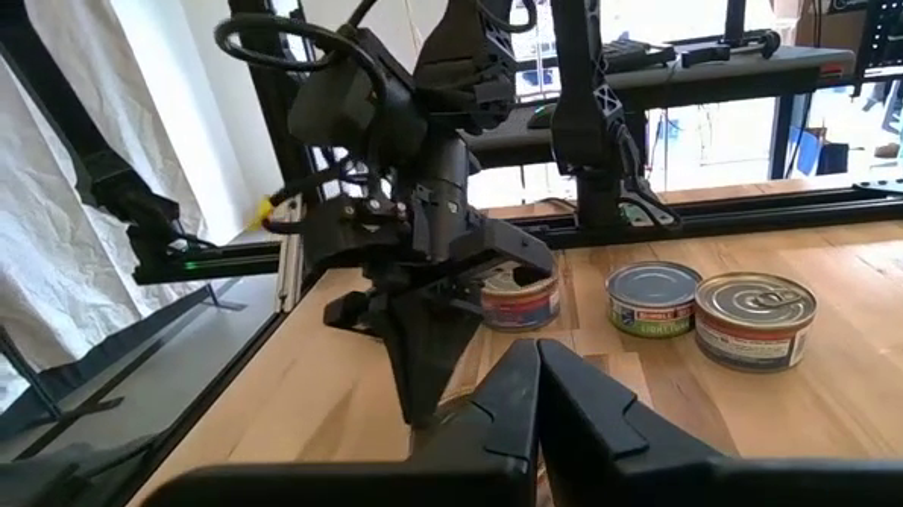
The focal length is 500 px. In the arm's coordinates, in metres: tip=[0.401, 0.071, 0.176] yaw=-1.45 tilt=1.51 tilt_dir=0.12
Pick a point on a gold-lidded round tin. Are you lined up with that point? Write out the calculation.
Gold-lidded round tin: pixel (756, 305)
Where the gripper would land if lowered vertically: below the image
Error right in the image ≈ 0.173 m
Error up in the image ≈ 0.242 m
Image right, in the arm's axes = (cos(yaw), sin(yaw)) = (cos(-1.45), sin(-1.45)) = (0.121, -0.993)
Image up, in the arm's axes = (-sin(yaw), cos(yaw)) = (0.993, 0.121)
Move = error right × image right + error up × image up = 0.173 × (0.121, -0.993) + 0.242 × (0.993, 0.121) = (0.261, -0.143) m
Target = tip + move = (0.401, 0.071) + (0.261, -0.143) = (0.662, -0.072) m
Distance to move = √(0.261² + (-0.143)²) = 0.298 m
Lined up (within 0.02 m)? 0.298 ≥ 0.02, so no
